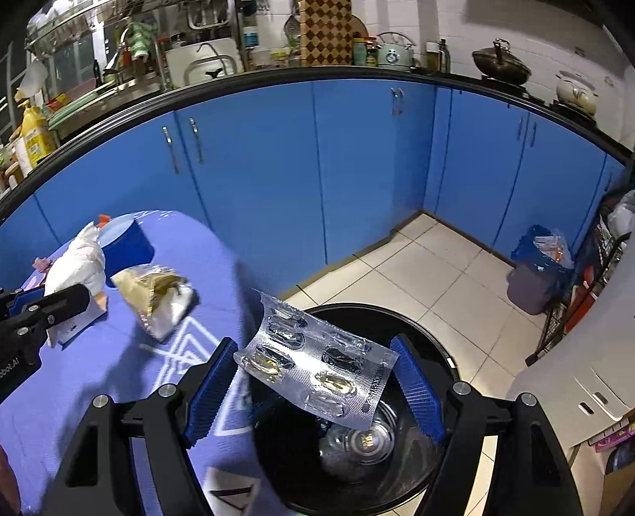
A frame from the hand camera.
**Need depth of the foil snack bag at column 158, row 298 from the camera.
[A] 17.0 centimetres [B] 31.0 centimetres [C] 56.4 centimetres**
A

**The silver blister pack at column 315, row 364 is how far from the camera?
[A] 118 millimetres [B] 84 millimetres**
A

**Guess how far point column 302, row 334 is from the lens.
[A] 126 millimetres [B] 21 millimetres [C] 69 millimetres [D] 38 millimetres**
A

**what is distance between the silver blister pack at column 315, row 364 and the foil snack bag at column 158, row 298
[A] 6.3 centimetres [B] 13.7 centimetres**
B

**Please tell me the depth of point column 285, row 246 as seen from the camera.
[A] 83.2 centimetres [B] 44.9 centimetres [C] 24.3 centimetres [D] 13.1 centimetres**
A

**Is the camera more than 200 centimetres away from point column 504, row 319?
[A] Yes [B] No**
B

